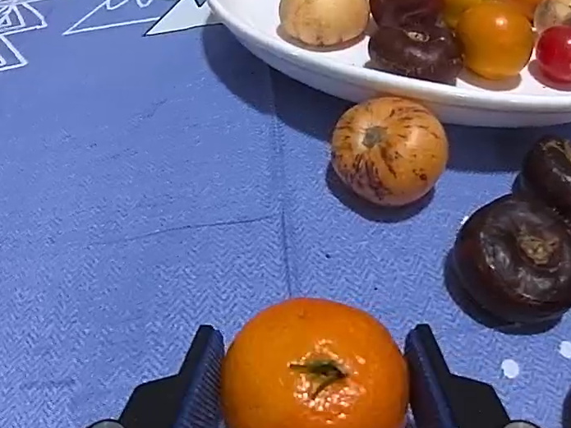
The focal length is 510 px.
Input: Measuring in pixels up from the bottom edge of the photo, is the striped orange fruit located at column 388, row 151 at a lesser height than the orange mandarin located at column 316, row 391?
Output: no
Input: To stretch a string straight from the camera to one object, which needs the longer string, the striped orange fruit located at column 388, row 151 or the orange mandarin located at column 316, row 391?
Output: the striped orange fruit
